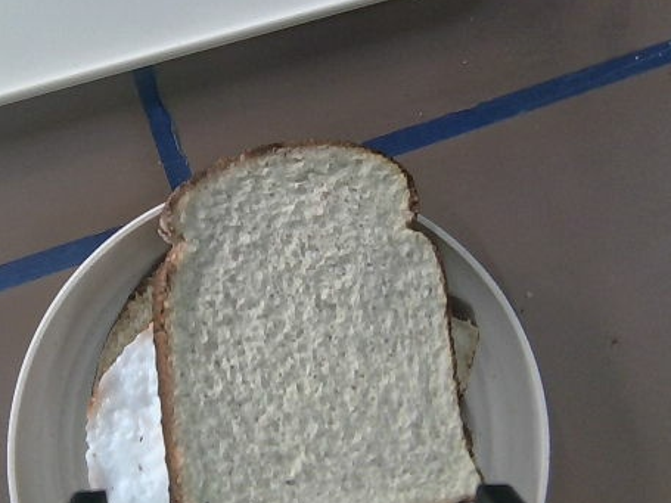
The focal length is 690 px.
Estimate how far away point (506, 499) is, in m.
0.138
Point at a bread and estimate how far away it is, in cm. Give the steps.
Pixel: (304, 354)
Opposite edges: (158, 368), (447, 317)
Apparent size = √((447 − 158)² + (368 − 317)²) = 293 px
True size ≈ 10.1 cm
Depth = focal length × true size ÷ apparent size = 690 × 10.1 ÷ 293 = 23.8 cm
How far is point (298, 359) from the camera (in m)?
0.234
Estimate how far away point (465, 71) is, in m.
0.290
